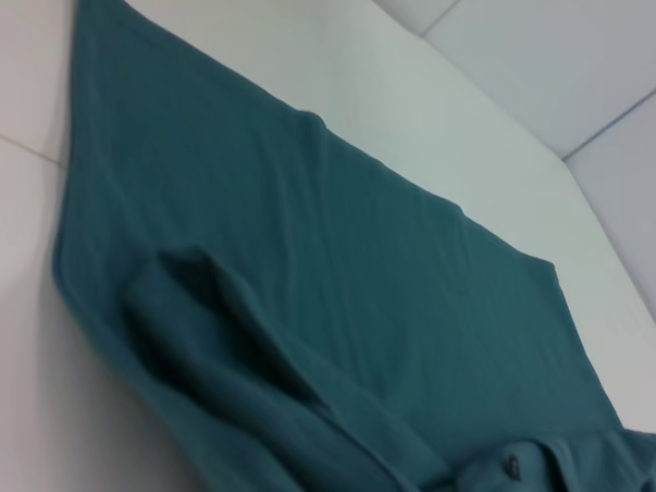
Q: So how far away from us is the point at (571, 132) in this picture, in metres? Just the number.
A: 1.106
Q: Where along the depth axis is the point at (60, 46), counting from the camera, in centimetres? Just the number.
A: 34.8
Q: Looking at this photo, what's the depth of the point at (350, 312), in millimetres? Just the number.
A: 390
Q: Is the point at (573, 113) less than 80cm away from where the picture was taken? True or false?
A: False
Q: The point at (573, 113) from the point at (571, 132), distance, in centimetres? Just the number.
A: 3.7
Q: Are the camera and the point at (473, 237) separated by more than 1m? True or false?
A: False
